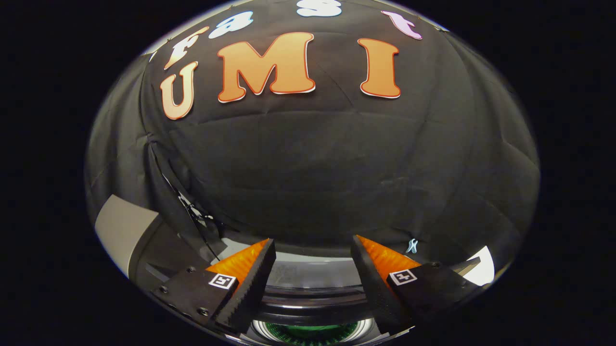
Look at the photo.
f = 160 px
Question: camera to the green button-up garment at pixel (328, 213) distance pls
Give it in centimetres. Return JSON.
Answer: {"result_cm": null}

Question: Find the black cloth wall and give the pixel. Return JSON.
Answer: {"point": [327, 168]}

Question: How far back from the lens is pixel (387, 102)? Give it in centimetres. Return JSON.
Answer: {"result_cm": 43.7}

